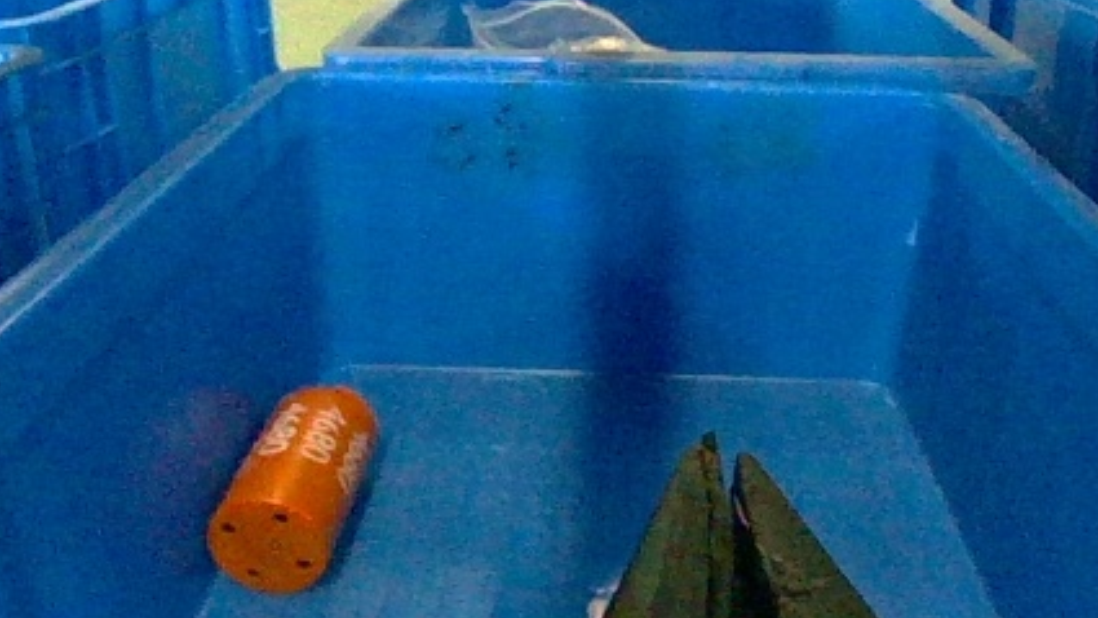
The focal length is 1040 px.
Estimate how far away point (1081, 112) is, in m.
0.682
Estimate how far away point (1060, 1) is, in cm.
69.0
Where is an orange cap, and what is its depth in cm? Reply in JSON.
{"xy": [293, 482], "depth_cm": 38.1}
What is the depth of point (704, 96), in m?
0.478
